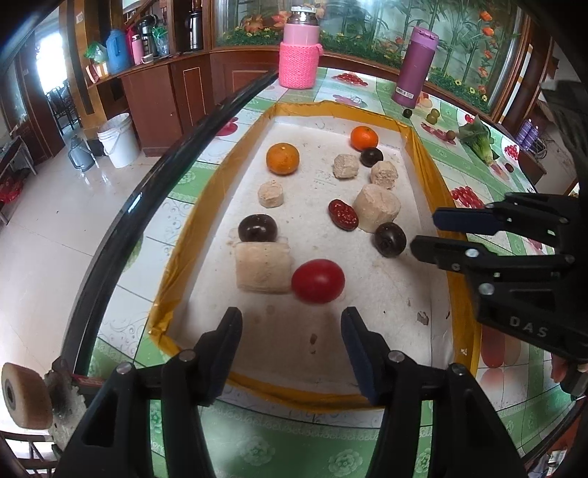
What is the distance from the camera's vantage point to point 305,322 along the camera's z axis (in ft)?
0.46

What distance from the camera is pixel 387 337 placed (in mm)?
137

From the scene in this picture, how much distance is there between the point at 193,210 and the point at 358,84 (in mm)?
565

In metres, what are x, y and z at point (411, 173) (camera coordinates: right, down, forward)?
(0.141, -0.093, 0.224)

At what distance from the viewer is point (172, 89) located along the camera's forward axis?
917 mm

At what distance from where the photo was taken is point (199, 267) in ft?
0.49

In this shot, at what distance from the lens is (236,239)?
0.555 feet

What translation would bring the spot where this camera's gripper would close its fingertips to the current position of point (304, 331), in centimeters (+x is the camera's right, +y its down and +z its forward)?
(0.9, 1.5, 0.7)

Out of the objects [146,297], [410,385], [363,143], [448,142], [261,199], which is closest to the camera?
[410,385]

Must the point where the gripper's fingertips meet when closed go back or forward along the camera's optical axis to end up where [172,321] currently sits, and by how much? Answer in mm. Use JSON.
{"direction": "back", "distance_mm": 19}

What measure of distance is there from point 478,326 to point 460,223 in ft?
0.24

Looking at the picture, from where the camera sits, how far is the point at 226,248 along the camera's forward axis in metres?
0.16

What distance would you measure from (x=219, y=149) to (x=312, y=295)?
19.9 centimetres

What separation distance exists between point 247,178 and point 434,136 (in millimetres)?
375

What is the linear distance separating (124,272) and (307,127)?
268mm

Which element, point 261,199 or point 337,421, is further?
point 261,199

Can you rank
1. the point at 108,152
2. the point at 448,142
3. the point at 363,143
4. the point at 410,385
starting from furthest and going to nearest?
the point at 108,152, the point at 448,142, the point at 363,143, the point at 410,385

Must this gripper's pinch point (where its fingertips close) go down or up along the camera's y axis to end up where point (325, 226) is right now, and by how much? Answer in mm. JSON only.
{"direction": "up", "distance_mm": 57}

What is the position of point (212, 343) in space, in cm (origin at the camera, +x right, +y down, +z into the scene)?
(-3.1, 3.6, 8.2)

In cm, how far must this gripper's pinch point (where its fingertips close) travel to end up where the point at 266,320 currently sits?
1.9

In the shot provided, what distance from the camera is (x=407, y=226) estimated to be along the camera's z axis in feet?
0.63

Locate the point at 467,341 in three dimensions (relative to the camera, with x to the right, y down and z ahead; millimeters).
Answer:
(107, 53, 97)

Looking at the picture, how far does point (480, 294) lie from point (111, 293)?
0.24 m

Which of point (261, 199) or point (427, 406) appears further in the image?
point (261, 199)

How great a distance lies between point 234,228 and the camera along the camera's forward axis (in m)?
0.17

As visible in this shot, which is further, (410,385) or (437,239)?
(437,239)

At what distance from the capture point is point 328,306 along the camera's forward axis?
0.15 metres
